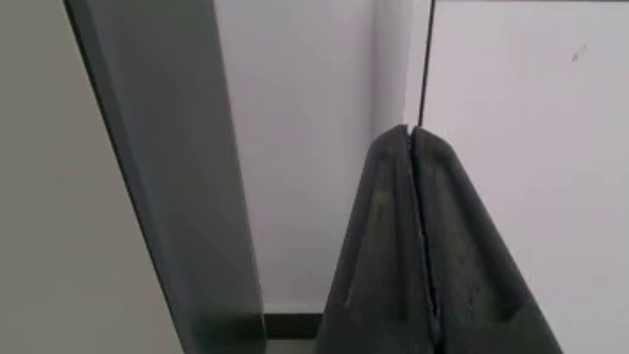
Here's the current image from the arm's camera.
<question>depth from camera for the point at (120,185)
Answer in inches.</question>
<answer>15.0 inches</answer>
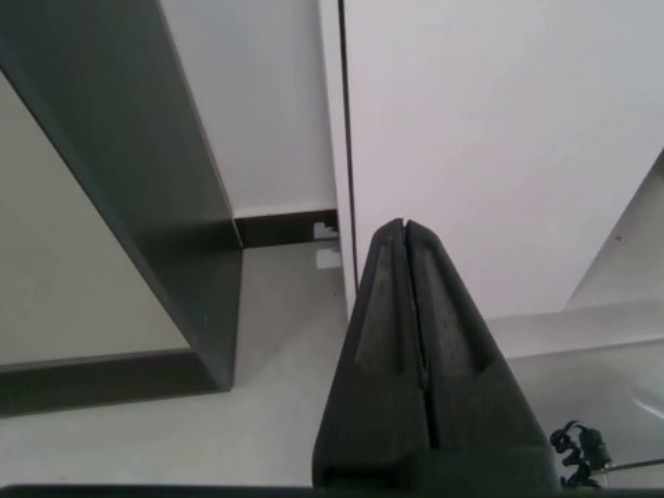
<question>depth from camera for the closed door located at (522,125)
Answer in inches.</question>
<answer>11.7 inches</answer>
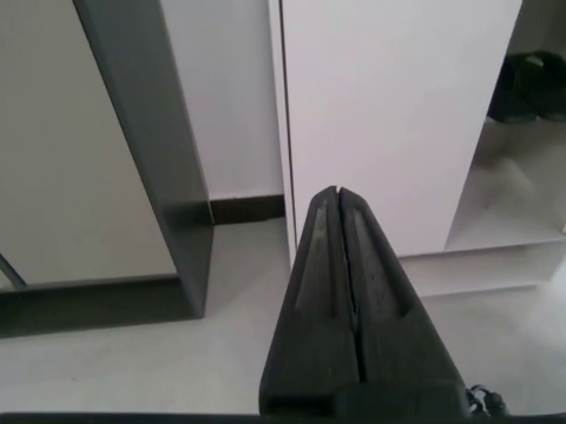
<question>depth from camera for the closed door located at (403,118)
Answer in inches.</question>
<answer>17.3 inches</answer>
